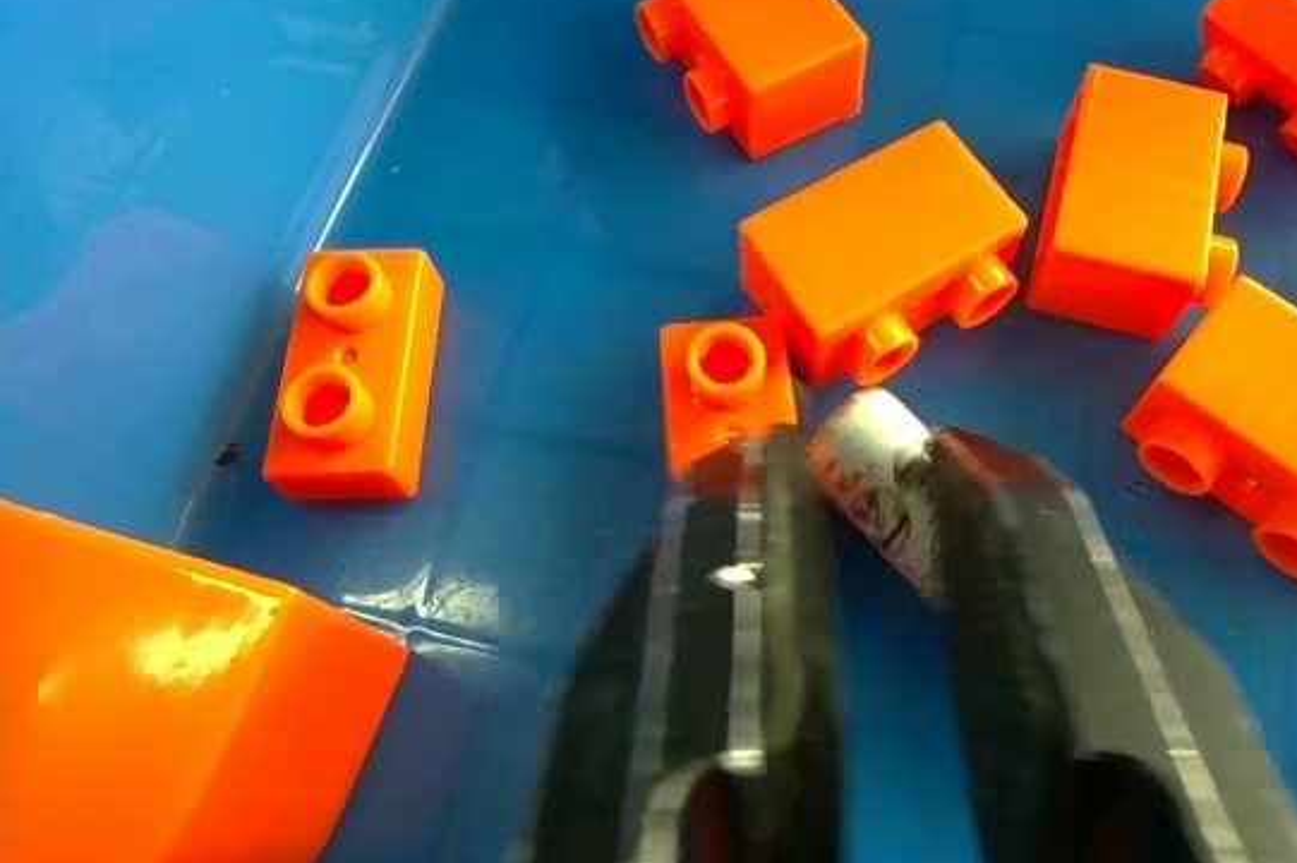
### Which side of the silver battery @ <871, 463>, left or right from the camera's view, can a gripper come in from sideways with no risk of bumping the orange brick @ <348, 425>?
right

### To tow the silver battery @ <871, 463> further from the centre of the photo, which side of it should the rope be tied to, left or right?
right

### In a selfie-style mirrored version of this photo, is the orange brick @ <348, 425> on the right side?
yes

